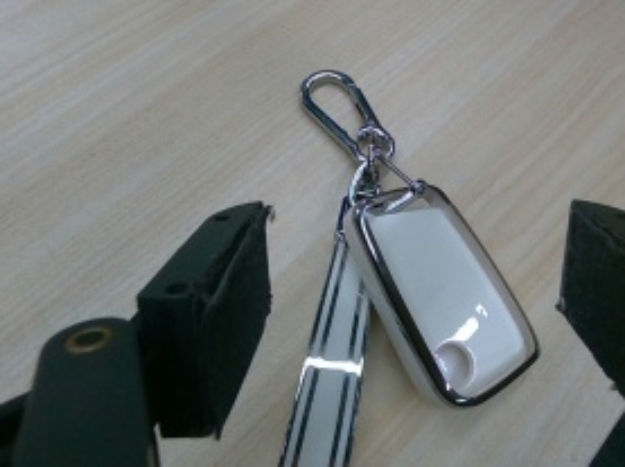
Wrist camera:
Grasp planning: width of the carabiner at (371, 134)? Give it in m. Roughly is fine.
About 0.02 metres across.
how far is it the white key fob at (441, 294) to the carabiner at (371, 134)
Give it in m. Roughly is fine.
About 0.07 metres apart.
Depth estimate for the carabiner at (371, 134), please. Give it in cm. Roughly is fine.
It's 18 centimetres away.
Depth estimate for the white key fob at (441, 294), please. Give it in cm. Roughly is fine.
15 centimetres, roughly.
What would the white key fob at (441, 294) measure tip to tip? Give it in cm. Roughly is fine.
I make the white key fob at (441, 294) about 7 centimetres.
